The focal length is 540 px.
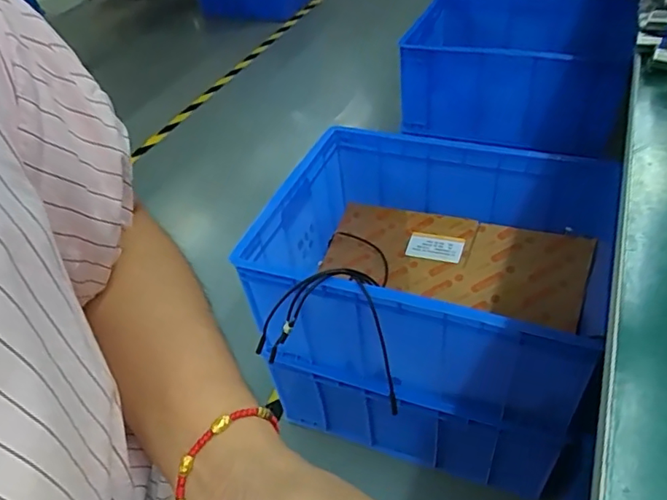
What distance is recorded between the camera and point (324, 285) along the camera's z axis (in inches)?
29.59

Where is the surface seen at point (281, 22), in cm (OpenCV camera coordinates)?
(-23.8, -103.8, 254.3)

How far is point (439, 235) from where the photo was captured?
3.222 feet

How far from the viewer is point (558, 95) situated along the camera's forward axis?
4.004 feet

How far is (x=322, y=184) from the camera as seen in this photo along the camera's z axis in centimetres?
103.2

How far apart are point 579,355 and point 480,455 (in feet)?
0.912

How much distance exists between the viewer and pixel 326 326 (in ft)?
2.814

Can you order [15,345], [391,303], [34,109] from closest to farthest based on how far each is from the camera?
1. [15,345]
2. [34,109]
3. [391,303]

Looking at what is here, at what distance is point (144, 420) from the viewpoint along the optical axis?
0.913 feet

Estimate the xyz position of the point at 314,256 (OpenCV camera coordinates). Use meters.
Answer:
(-0.035, 0.014, 1.021)

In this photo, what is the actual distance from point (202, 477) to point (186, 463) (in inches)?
0.40

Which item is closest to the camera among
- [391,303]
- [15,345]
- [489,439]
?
[15,345]

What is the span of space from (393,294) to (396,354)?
14.2 centimetres

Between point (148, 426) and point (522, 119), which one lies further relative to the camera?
point (522, 119)

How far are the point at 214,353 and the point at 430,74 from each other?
1.192 meters

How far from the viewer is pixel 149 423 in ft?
0.902

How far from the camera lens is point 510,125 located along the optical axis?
4.384ft

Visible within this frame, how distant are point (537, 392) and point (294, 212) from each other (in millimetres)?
491

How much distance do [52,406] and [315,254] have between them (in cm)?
83.6

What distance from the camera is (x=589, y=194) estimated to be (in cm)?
90.9

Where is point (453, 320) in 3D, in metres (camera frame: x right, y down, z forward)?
(0.159, 0.093, 0.706)

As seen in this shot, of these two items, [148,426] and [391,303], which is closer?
[148,426]

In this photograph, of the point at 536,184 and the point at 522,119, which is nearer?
the point at 536,184
